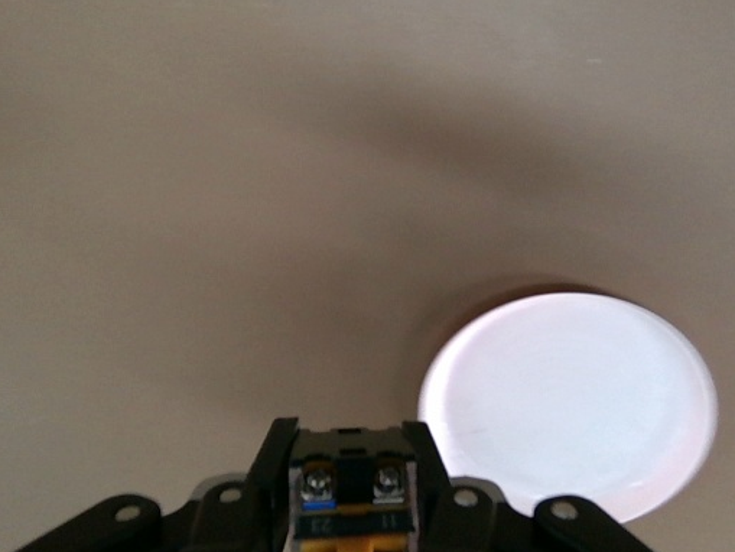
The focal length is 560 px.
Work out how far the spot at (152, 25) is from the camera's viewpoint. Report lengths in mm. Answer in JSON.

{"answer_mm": 333}

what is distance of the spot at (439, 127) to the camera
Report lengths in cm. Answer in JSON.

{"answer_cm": 32.5}

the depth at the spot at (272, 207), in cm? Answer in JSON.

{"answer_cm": 36.3}

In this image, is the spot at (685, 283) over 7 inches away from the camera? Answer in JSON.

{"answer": true}

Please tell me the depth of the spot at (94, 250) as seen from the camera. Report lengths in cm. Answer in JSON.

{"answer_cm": 40.0}

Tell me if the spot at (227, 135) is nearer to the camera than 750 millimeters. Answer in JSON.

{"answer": true}

